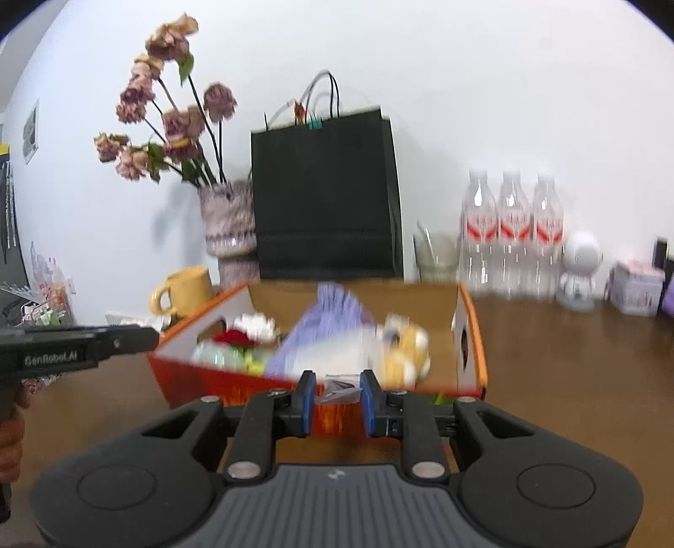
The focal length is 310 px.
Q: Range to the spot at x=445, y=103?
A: 45.9 centimetres
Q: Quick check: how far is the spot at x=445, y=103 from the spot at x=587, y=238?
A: 34.8 centimetres
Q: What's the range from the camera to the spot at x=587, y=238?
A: 40.6 centimetres
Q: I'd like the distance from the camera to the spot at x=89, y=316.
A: 120.4 centimetres
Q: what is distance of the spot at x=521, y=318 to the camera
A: 43.8 centimetres
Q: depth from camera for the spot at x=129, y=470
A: 4.7 centimetres
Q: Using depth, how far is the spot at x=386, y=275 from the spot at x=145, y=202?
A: 77.3 centimetres
